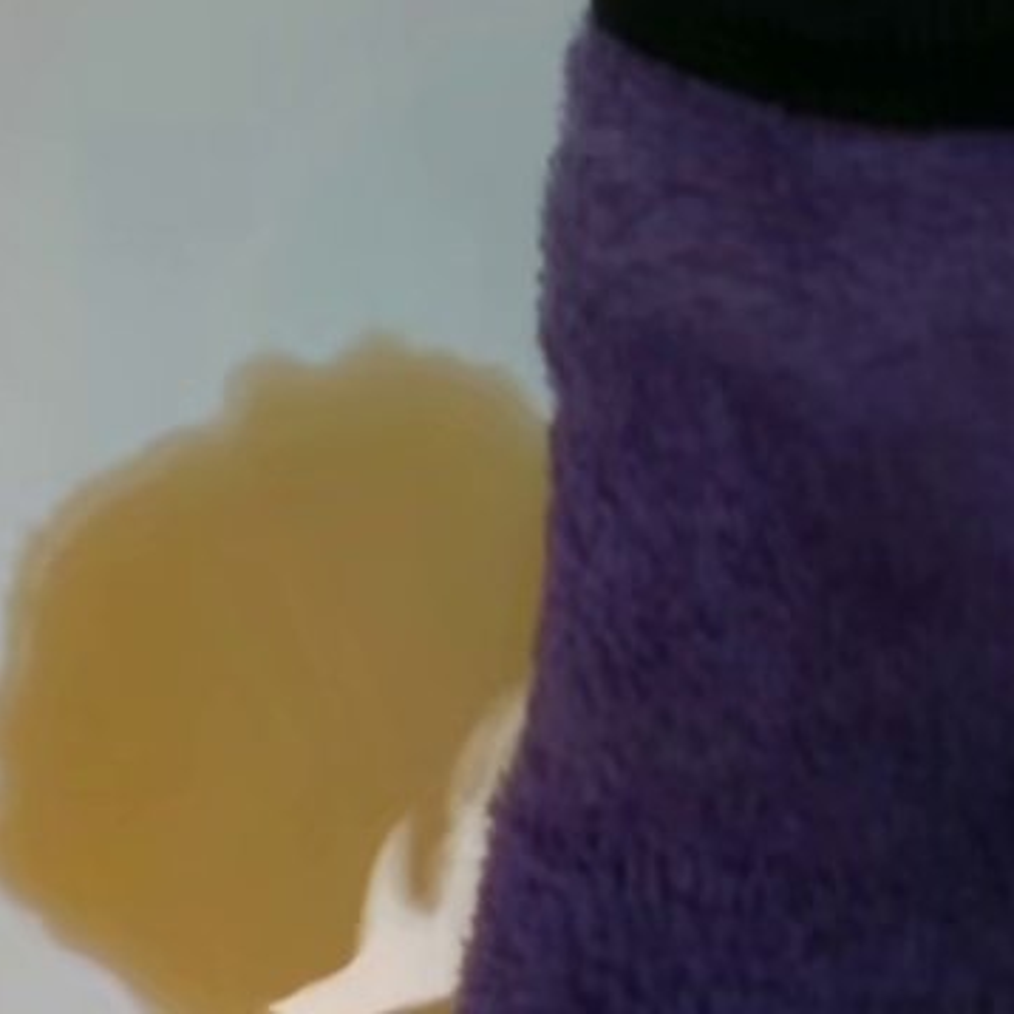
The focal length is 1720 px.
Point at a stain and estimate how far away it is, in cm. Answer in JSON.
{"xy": [270, 624], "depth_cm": 13.5}
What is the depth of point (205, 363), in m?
0.133
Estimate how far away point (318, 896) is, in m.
0.137
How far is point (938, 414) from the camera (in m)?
0.112
